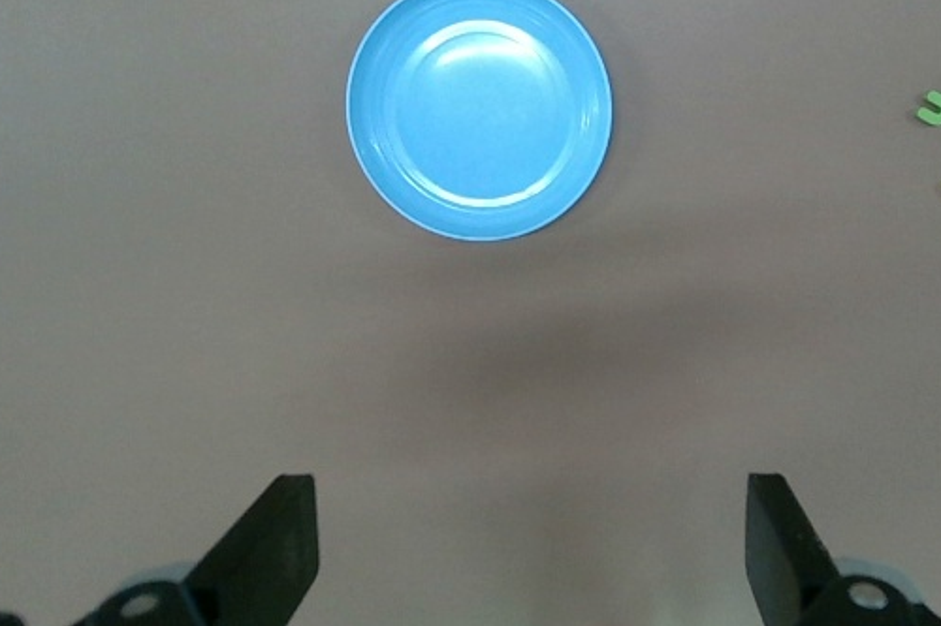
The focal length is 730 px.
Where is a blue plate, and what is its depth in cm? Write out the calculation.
Position in the image: (480, 93)
Edges: (347, 108), (610, 108)
Size in pixels = 610 - 347 = 263 px
Actual size ≈ 19.7 cm
Depth = focal length · actual size / size in pixels = 730 · 19.7 / 263 = 54.7 cm
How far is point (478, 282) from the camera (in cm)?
59.5
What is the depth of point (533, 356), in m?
0.609
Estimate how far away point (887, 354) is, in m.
0.614
